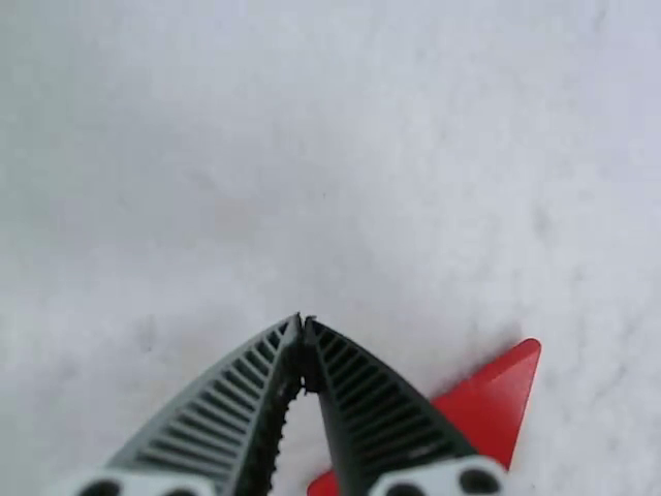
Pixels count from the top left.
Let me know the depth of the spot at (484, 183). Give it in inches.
Approx. 6.0 in.
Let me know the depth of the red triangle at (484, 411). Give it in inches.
Approx. 6.3 in.
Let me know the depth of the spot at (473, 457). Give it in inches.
Approx. 3.2 in.
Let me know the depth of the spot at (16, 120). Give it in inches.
Approx. 5.5 in.
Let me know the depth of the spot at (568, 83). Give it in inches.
Approx. 6.0 in.
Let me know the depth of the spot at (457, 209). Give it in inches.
Approx. 6.0 in.
